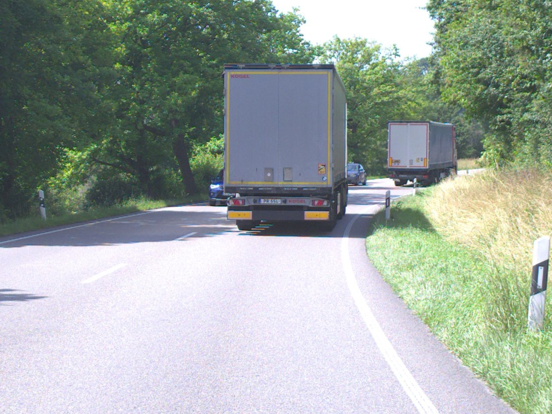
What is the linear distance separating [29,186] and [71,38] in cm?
699

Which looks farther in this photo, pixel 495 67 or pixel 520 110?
pixel 495 67

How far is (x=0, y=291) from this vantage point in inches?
747

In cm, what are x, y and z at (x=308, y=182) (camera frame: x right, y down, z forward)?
(73, -54, 3421)

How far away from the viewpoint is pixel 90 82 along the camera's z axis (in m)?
44.4

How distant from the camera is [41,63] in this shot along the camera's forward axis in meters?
46.7

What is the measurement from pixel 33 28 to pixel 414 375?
2847 cm

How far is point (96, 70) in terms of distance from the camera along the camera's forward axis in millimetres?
46460

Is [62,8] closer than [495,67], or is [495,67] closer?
[62,8]

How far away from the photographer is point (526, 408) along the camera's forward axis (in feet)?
32.2

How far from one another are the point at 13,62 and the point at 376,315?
24544 mm

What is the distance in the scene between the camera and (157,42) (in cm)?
6478

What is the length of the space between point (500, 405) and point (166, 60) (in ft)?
171

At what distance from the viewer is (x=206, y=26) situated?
6347 cm

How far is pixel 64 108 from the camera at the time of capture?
42092 millimetres

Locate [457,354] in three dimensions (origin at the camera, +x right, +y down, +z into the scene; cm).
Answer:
(155, 126, 1306)

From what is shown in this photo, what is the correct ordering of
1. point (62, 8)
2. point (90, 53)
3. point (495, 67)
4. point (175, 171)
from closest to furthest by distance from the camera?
point (62, 8)
point (90, 53)
point (495, 67)
point (175, 171)

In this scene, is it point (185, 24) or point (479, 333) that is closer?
point (479, 333)

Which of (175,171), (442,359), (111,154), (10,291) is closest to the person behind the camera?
(442,359)

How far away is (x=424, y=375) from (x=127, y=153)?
55337 mm

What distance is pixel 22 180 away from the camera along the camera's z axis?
1947 inches

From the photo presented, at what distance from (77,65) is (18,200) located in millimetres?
4752

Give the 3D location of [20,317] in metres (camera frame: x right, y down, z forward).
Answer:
(-2.69, 1.15, 15.79)
